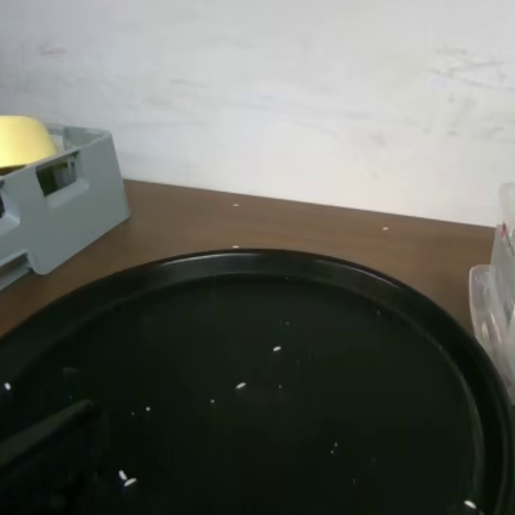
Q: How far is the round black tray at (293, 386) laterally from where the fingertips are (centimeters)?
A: Lining my fingers up with the round black tray at (293, 386) takes a sideways move of 2.4 centimeters to the left.
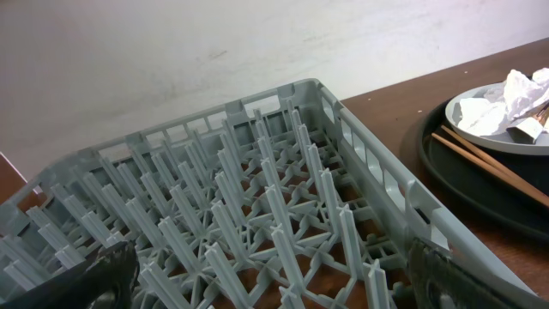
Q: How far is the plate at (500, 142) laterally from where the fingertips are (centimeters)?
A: Lining my fingers up with the plate at (500, 142) takes a sideways move of 27.1 centimeters to the right.
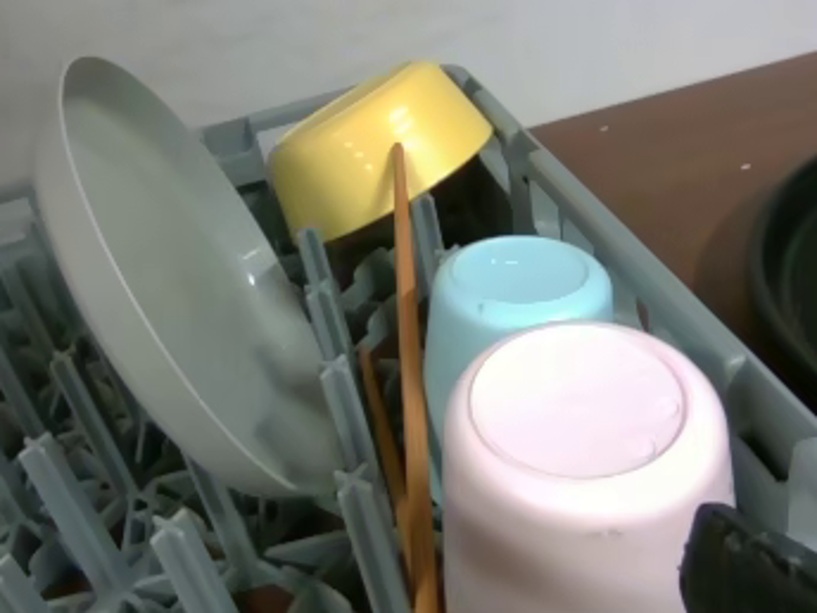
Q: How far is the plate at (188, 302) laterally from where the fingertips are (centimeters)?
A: Lining my fingers up with the plate at (188, 302) takes a sideways move of 5.3 centimeters to the left.
